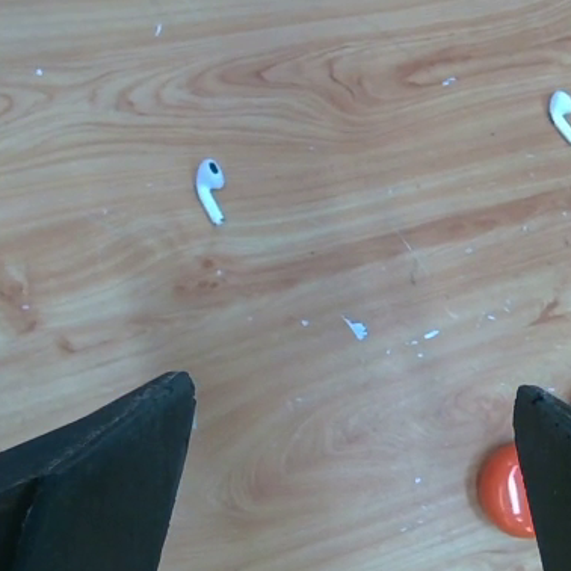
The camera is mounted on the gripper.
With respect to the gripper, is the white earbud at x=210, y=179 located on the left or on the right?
The white earbud at x=210, y=179 lies to the gripper's left.
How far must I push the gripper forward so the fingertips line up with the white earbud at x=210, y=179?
Along the tool axis, the white earbud at x=210, y=179 sits beyond the tool tip by 168mm.
